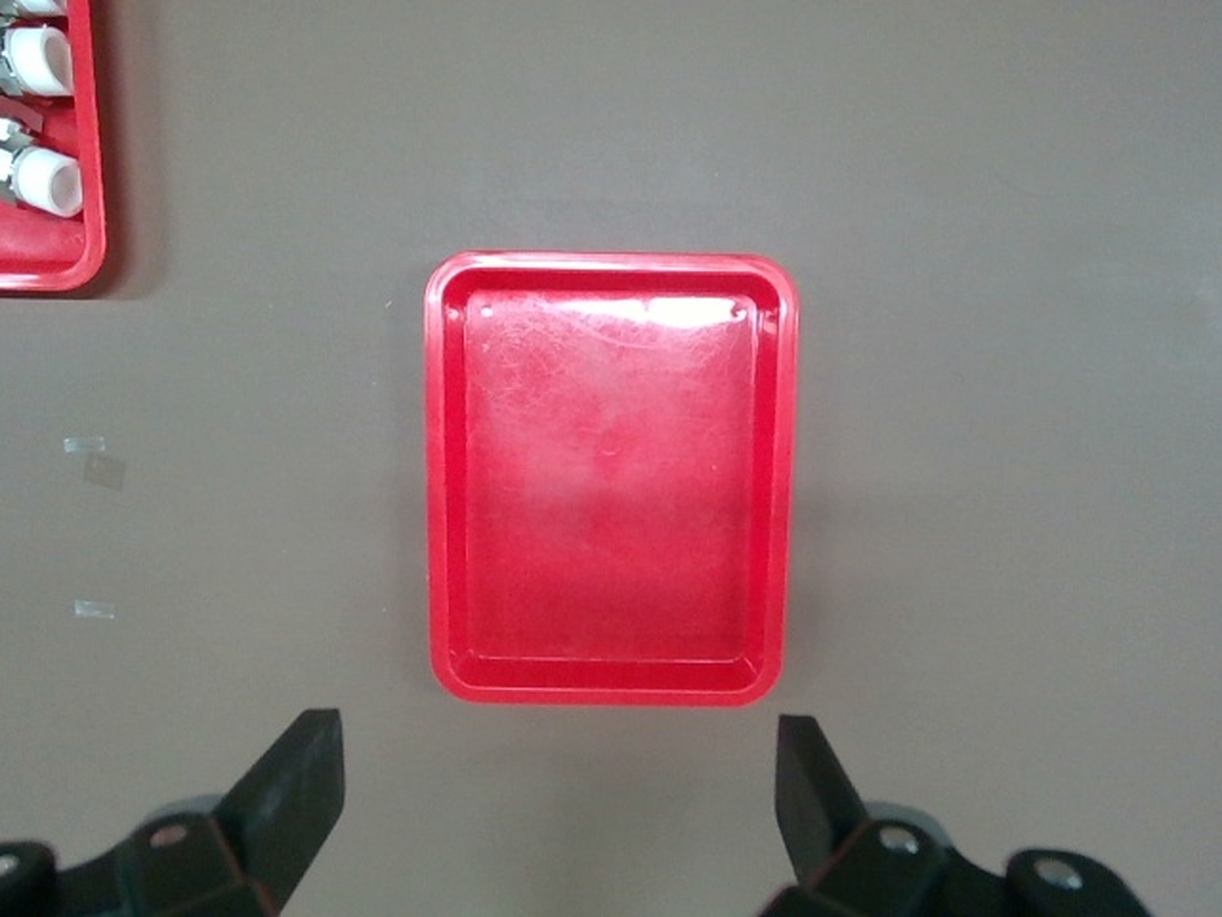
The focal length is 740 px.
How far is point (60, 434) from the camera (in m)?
0.564
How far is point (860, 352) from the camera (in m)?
0.554
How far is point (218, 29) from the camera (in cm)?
52.7
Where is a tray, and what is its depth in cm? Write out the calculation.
Position in the image: (442, 478)
Edges: (607, 703), (612, 254)
Span in the image = sqrt((612 - 607)**2 + (703 - 254)**2) = 449 px
Physical span ~ 33.1 cm
Distance = focal length * physical span / span in the image = 740 * 33.1 / 449 = 54.6 cm
